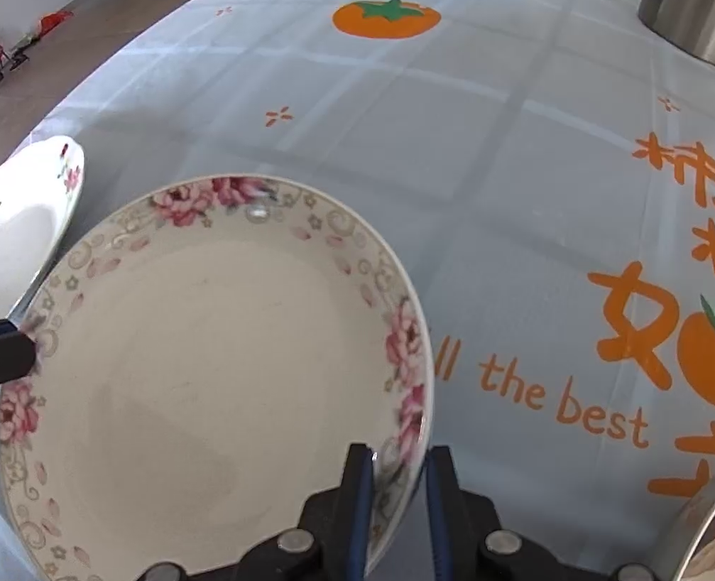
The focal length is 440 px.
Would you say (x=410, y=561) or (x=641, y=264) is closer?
(x=410, y=561)

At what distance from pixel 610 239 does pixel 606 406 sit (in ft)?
0.280

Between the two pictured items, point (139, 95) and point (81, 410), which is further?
point (139, 95)

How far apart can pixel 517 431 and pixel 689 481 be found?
0.080m

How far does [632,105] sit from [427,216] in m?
0.191

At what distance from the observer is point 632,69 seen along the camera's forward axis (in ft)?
0.881

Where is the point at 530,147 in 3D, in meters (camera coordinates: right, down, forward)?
(0.093, -0.082, 0.219)

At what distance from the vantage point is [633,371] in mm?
150

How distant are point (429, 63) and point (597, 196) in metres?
0.150

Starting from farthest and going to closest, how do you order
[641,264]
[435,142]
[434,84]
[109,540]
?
[434,84]
[435,142]
[641,264]
[109,540]

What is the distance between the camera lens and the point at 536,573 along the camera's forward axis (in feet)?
0.189

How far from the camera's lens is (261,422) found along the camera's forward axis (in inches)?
5.79

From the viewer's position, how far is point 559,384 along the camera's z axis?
0.496ft

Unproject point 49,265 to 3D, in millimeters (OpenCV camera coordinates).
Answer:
(-159, -19, 183)

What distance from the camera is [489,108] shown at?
0.239m

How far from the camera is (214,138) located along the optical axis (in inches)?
9.80

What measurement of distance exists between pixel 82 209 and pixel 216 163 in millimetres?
96

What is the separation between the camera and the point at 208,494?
0.137 meters

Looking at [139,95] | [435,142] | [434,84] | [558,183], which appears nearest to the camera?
[558,183]

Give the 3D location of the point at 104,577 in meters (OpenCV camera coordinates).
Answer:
(-0.096, 0.098, 0.112)

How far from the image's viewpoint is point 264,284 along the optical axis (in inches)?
6.60

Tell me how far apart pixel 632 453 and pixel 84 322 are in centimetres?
23.4

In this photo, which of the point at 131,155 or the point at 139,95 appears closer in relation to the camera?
the point at 131,155
